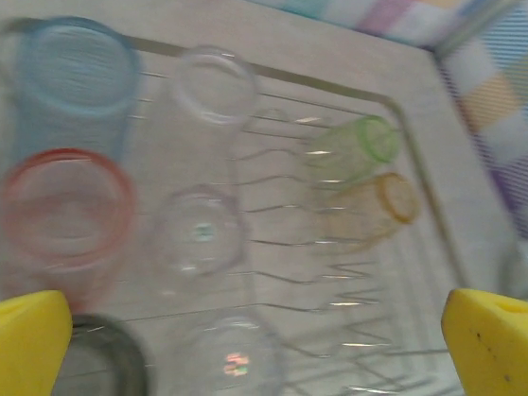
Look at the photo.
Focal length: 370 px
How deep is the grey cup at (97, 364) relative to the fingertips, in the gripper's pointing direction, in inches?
That'd be 4.8 inches.
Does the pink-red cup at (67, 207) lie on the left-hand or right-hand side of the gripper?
Should be left.
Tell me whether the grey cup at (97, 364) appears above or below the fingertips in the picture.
The grey cup at (97, 364) appears below the fingertips in the picture.
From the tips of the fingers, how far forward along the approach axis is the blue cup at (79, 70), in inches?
Around 5.6 inches forward.
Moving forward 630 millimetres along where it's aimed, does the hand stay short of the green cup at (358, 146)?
Nope
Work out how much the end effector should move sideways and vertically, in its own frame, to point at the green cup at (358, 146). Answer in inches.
To center the green cup at (358, 146) on the tool axis, the gripper moves 4.3 inches to the right and 3.0 inches down.
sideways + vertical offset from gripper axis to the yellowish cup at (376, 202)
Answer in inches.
It's 4.8 inches to the right and 4.7 inches down in the gripper's frame.
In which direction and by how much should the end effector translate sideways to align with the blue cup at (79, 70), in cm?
My estimate is 9.7 centimetres to the left.
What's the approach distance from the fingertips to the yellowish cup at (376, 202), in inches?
I'd say 9.8 inches.
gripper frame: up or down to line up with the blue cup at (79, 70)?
In the tool frame, pointing straight at the blue cup at (79, 70) requires the gripper to move up.
